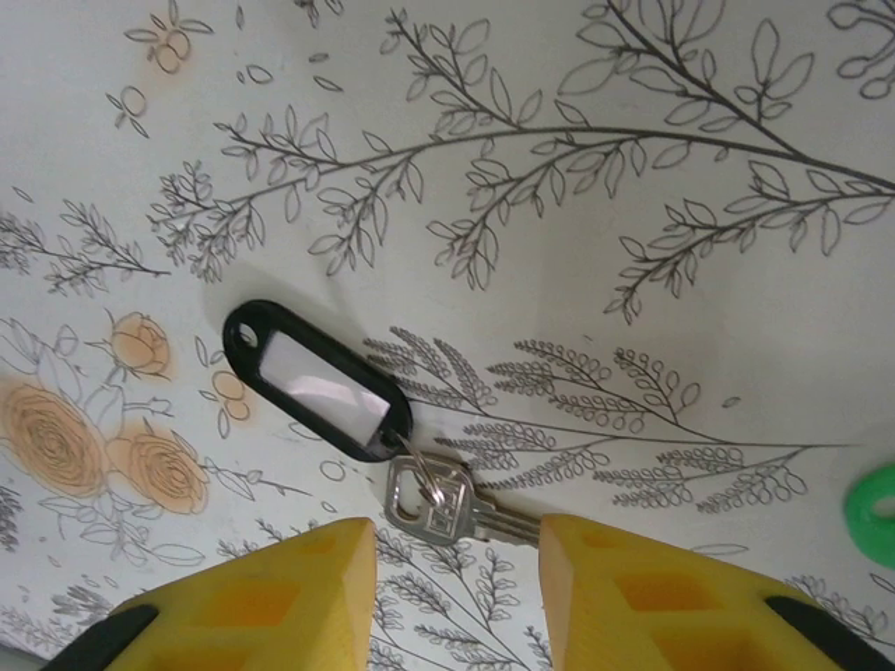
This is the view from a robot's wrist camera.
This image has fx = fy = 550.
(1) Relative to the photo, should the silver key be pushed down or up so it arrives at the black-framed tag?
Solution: up
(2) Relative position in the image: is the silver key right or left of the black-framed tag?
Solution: right
